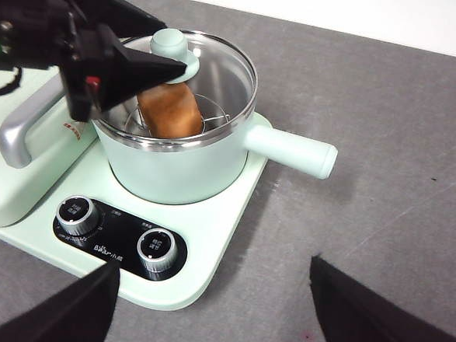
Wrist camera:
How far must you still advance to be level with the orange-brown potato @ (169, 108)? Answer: 215 mm
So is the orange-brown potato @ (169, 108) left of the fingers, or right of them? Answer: left
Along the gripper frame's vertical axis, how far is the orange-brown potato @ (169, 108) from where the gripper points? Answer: 23 mm up
